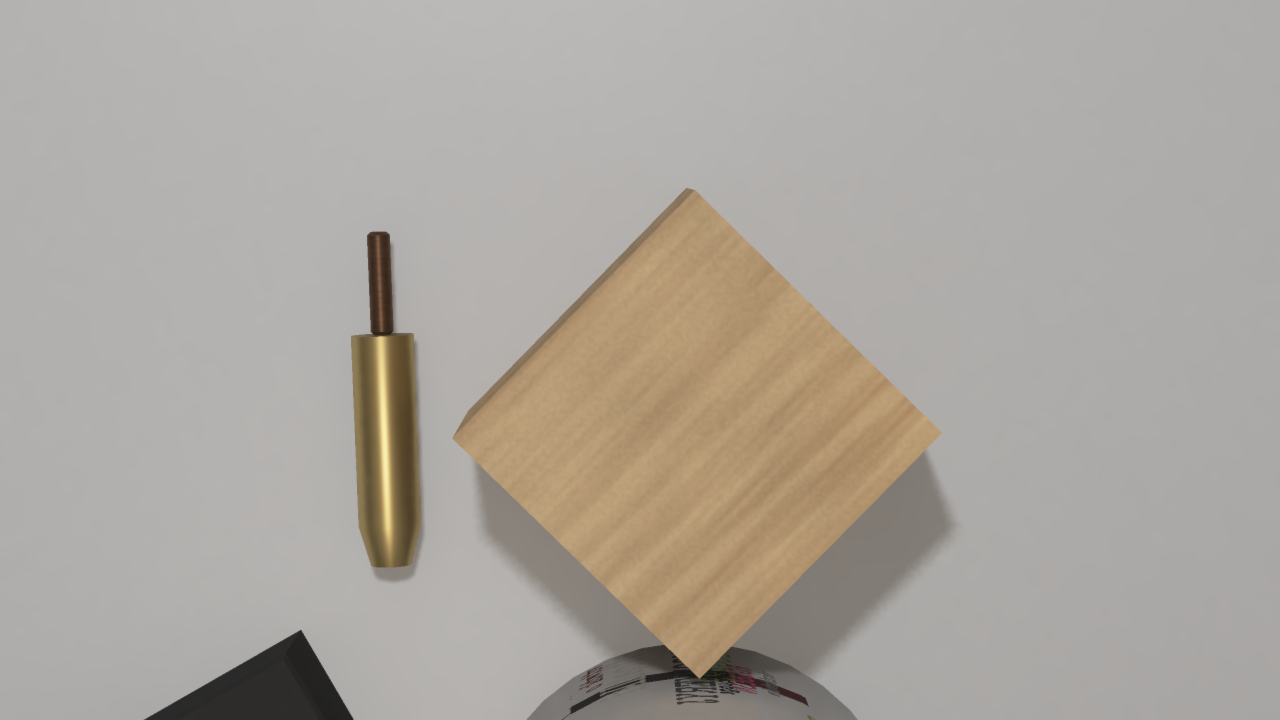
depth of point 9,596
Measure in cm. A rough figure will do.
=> 54 cm
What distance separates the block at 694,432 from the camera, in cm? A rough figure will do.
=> 48 cm
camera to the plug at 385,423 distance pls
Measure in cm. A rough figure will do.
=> 53 cm
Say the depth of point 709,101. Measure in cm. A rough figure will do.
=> 54 cm
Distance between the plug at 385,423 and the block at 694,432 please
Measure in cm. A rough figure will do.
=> 7 cm
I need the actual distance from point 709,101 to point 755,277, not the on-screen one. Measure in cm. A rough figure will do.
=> 6 cm
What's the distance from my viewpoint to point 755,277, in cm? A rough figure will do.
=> 48 cm
